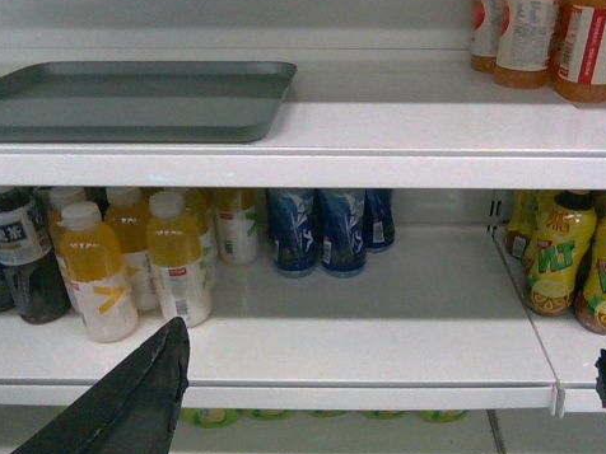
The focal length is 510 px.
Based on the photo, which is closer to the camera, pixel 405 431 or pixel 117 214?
pixel 117 214

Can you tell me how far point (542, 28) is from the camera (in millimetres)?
560

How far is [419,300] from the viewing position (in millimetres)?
729

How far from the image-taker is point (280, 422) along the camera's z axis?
0.873 metres

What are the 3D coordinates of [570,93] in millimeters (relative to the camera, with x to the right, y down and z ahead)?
(316, -158, 568)

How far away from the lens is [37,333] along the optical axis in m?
0.714

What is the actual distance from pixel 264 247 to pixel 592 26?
0.566 metres

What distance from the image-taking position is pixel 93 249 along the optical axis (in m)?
0.624

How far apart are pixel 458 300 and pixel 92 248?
49.2 cm

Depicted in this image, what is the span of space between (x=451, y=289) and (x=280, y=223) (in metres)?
0.273

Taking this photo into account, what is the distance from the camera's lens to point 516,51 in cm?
58.3

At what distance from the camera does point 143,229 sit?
67.1 centimetres

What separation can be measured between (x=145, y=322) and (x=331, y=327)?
0.830 ft

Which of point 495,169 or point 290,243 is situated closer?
point 495,169

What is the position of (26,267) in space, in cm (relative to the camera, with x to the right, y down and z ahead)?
(-35.6, 5.2, 68.6)

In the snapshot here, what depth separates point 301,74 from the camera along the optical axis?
2.235ft

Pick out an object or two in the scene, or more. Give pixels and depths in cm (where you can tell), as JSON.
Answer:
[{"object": "tray", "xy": [116, 98]}, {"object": "orange bottles", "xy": [593, 3], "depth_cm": 52.2}]

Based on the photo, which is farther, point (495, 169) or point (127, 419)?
point (495, 169)
